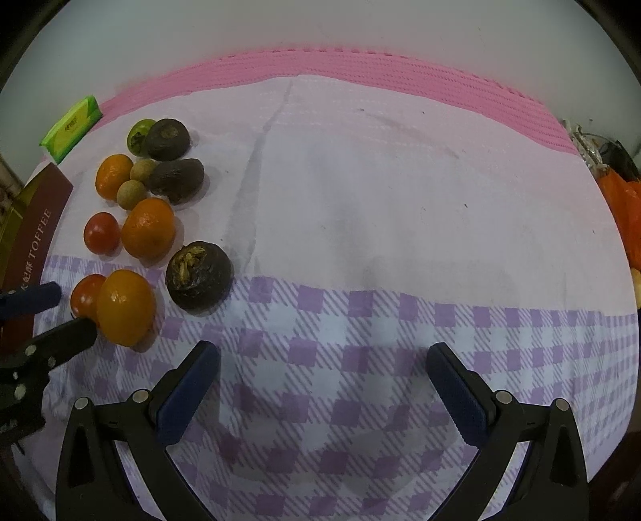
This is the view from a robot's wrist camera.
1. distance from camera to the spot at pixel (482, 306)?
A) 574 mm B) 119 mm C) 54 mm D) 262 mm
B
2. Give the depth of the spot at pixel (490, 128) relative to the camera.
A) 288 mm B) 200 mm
B
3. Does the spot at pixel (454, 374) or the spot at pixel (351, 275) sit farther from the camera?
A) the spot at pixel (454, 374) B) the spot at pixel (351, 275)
B
